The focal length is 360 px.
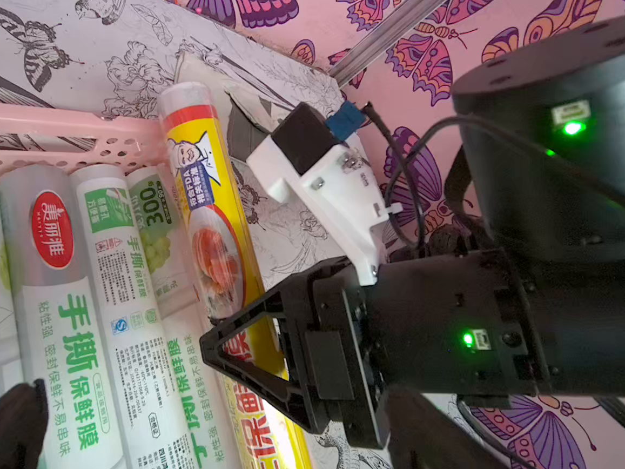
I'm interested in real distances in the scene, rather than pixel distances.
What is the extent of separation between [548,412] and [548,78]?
2.072 ft

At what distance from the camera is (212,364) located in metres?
0.214

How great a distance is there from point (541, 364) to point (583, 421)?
55.8 cm

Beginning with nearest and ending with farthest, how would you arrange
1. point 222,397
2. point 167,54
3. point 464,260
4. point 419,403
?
point 419,403 → point 464,260 → point 222,397 → point 167,54

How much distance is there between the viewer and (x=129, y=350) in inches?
8.89

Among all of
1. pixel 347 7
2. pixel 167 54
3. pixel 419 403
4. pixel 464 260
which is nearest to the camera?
pixel 419 403

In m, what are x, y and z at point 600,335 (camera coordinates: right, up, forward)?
(0.085, -0.028, 0.143)

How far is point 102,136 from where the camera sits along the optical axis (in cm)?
23.2

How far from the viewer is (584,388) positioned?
0.490 feet

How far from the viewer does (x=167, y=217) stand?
28.2 cm

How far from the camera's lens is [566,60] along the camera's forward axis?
117mm

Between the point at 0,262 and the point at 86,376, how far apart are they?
3.30 inches

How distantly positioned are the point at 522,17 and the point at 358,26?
0.825ft

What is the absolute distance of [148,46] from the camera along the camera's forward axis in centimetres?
40.3

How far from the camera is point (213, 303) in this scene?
22.9 centimetres

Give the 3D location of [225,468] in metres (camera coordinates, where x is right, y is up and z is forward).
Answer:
(-0.061, -0.149, 0.253)

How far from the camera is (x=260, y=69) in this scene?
57.8cm

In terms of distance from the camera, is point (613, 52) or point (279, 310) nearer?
point (613, 52)

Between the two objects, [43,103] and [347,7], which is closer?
[43,103]

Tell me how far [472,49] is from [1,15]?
0.697m

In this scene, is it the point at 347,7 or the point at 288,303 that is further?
the point at 347,7

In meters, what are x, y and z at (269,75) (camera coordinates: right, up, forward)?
(-0.073, 0.248, 0.588)

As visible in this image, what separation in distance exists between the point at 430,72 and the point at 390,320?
2.142 feet
